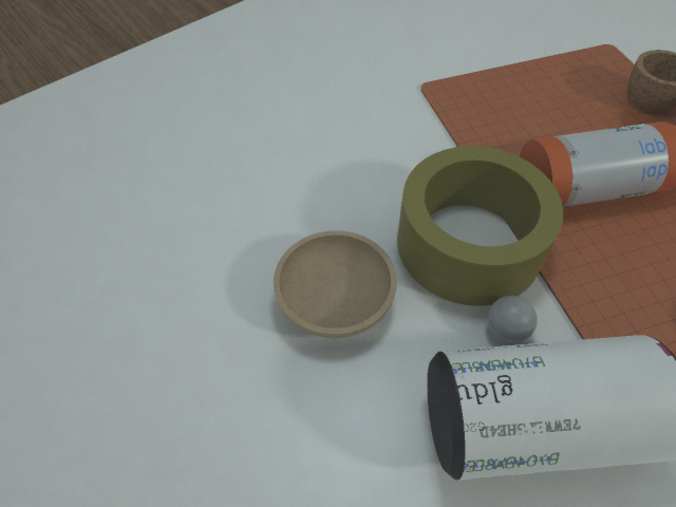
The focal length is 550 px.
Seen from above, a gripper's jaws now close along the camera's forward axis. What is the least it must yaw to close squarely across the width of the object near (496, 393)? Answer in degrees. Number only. 5
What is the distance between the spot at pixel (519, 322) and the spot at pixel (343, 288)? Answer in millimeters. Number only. 116
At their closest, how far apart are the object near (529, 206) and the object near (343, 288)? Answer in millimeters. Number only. 15
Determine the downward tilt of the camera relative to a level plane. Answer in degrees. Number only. 54
